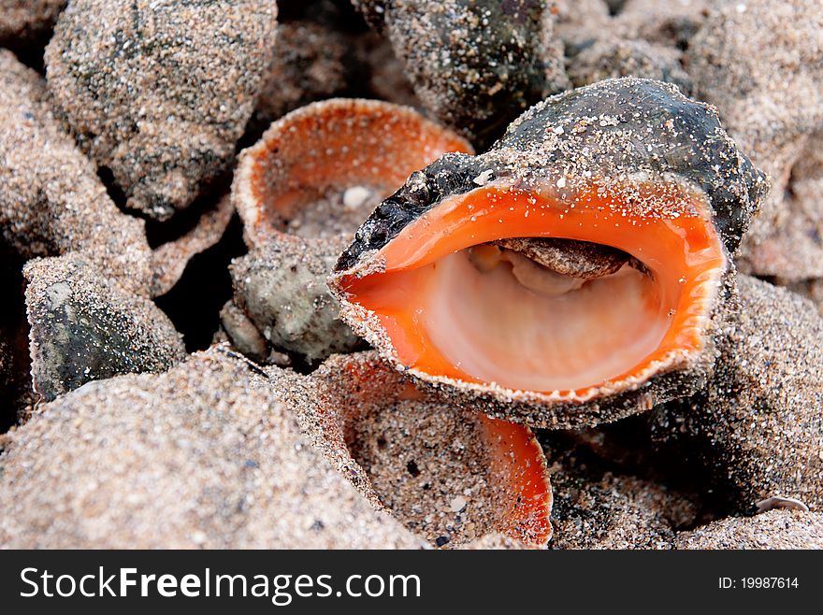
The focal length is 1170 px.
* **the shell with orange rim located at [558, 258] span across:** 8.4 centimeters.
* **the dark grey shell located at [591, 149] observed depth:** 22.8 centimeters.
